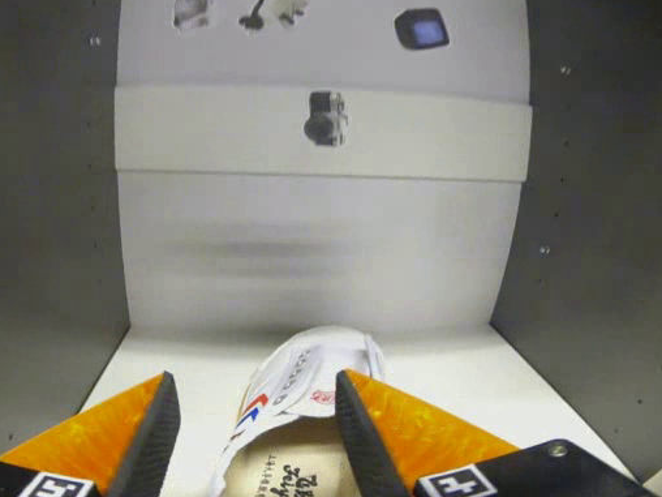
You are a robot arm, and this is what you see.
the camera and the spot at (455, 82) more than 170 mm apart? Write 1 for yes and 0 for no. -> 1
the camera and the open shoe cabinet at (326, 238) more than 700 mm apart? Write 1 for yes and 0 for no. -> 0
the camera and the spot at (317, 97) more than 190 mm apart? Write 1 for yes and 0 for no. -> 1
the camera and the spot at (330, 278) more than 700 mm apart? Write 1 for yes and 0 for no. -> 0
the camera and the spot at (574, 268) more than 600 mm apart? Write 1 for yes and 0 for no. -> 0
